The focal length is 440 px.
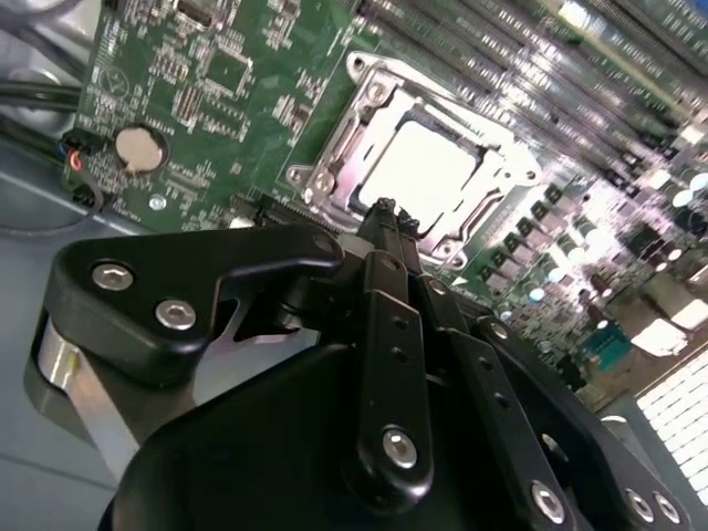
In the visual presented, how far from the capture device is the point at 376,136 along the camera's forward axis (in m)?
0.188

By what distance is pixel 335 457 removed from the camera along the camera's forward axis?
65mm

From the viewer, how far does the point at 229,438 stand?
0.198ft

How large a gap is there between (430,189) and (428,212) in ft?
0.039

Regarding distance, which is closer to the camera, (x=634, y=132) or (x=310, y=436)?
(x=310, y=436)

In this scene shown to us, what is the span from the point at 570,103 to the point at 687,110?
0.170 feet

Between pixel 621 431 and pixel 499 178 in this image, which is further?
pixel 621 431

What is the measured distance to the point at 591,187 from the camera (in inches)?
8.15

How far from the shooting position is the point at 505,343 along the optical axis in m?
0.112

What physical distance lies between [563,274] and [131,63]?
0.733ft

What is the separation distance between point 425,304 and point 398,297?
11 mm

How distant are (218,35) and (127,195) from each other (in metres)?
0.088

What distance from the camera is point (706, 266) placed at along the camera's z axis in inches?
8.37

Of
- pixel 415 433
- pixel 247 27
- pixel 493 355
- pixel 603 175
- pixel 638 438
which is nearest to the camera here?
pixel 415 433

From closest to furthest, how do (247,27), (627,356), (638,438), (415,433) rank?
(415,433)
(247,27)
(638,438)
(627,356)

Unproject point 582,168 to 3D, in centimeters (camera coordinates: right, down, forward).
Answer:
(10.6, -4.4, 20.1)

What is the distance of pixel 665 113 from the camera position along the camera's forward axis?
0.608 ft

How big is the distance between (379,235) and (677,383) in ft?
0.609

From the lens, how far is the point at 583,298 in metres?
0.241

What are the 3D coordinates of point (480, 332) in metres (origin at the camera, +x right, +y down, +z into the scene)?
(0.033, 0.018, 0.114)

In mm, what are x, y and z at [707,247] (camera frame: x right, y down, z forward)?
(178, -8, 217)

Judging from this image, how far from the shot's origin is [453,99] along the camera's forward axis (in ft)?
0.603
